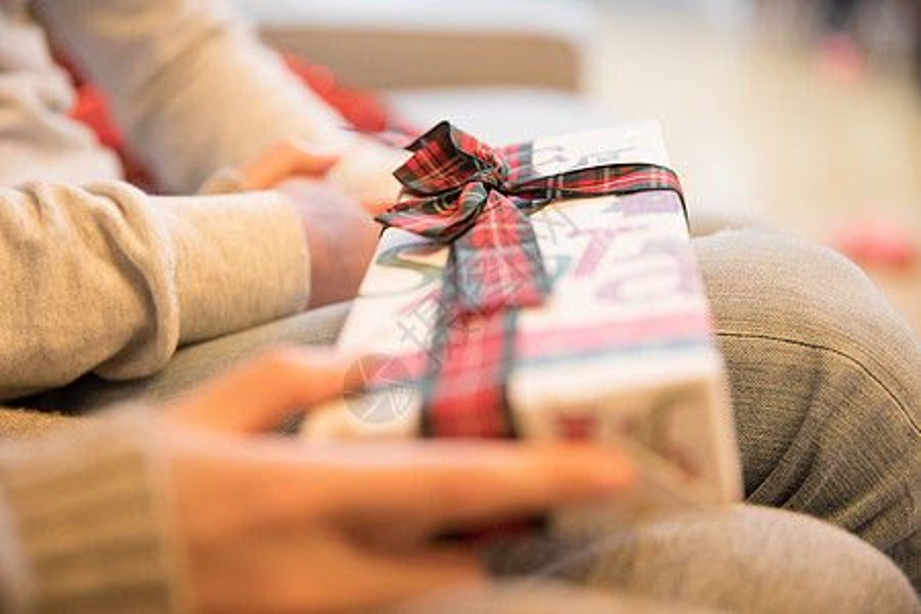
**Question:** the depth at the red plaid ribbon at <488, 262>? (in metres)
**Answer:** 0.683 m.

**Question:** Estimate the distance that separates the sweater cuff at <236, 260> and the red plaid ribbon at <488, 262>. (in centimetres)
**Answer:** 17.5 cm.

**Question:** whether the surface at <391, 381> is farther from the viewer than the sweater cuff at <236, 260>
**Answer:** No.

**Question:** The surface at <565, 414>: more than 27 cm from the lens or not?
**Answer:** Yes.

